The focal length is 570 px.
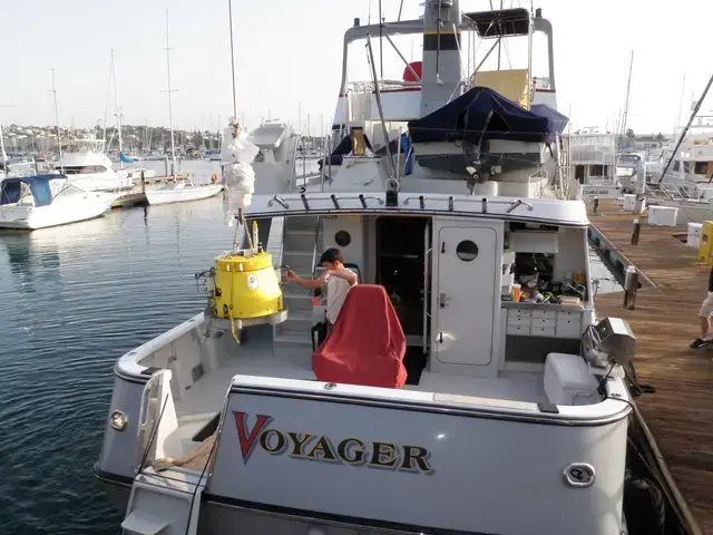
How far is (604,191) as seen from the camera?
32.7m

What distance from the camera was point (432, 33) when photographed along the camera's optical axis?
8.06 metres

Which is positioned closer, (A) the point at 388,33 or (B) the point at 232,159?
(B) the point at 232,159

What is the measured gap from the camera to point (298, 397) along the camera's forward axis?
371cm

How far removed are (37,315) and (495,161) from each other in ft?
38.6

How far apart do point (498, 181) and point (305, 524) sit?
4455 mm

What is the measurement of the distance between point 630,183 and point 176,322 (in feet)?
111

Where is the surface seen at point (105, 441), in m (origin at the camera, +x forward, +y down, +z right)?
(4.31, 1.33, -1.91)

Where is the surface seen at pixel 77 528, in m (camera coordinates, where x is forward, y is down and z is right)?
(5.73, 2.65, -2.83)

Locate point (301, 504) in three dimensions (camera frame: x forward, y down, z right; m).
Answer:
(3.72, 1.55, -0.36)

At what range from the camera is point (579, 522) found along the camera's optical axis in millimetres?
3490

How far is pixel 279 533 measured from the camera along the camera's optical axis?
12.6ft

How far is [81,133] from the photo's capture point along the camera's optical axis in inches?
2717

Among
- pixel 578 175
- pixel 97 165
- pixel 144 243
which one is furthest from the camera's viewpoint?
pixel 97 165

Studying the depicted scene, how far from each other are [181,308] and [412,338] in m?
8.50

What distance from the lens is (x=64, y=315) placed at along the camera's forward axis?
13.3m

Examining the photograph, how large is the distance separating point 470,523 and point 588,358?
2.12 meters

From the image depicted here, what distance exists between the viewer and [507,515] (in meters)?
3.52

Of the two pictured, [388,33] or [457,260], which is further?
[388,33]

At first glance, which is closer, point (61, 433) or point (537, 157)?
point (537, 157)

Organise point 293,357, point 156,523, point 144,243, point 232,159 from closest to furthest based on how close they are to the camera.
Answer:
point 156,523 < point 232,159 < point 293,357 < point 144,243

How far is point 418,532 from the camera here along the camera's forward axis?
3.57 metres

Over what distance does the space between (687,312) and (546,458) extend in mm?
9331
